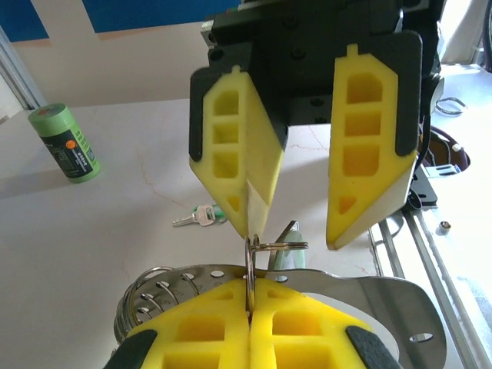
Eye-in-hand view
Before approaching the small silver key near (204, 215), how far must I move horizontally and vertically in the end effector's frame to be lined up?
5.4 cm left, 11.8 cm down
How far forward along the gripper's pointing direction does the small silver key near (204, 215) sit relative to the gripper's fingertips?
23.9 cm
